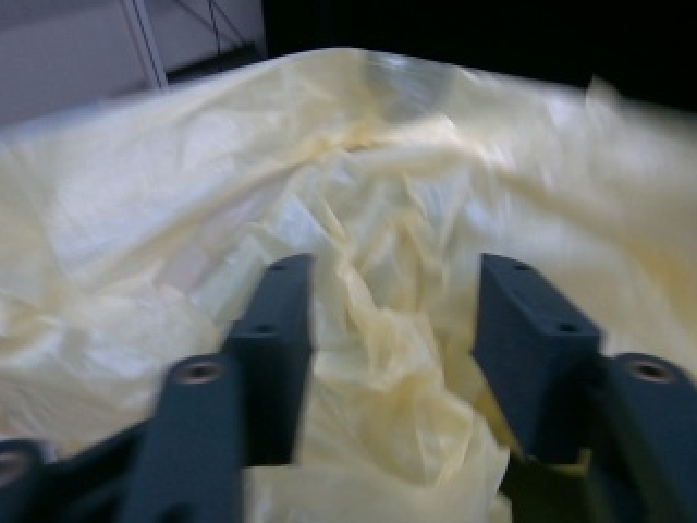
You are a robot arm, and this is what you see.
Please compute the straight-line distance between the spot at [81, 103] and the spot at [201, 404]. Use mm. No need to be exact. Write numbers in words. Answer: One thousand six hundred twenty-two millimetres
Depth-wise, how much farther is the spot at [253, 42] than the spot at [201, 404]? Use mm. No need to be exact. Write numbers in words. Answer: One thousand five hundred seventy-two millimetres
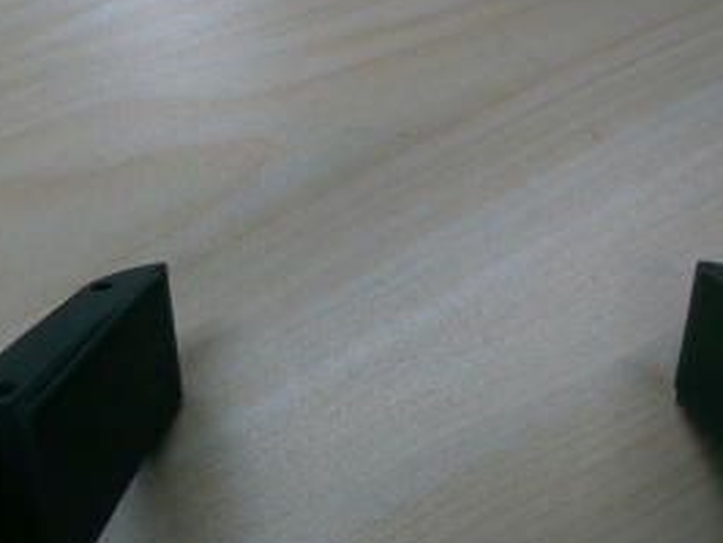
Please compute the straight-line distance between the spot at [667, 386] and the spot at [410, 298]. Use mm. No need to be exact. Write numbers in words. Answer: Fifty-nine millimetres
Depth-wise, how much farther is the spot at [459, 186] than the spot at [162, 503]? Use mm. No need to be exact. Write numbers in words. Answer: Forty-three millimetres
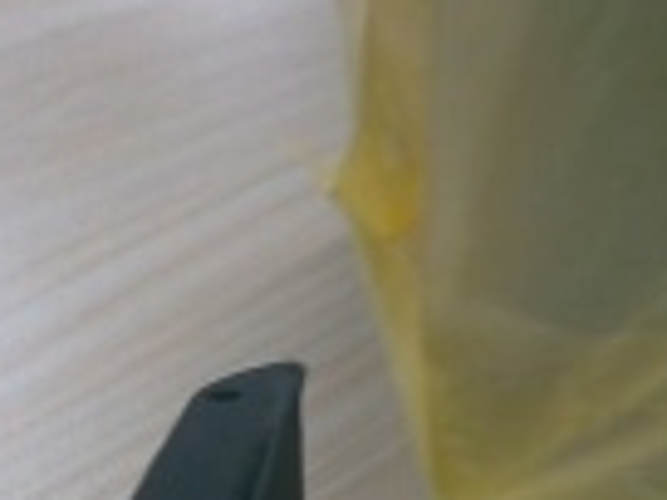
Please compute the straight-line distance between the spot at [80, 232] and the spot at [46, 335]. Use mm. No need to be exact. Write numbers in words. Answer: Thirty-eight millimetres
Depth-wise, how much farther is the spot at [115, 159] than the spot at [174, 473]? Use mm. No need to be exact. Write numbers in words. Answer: Two hundred eighteen millimetres
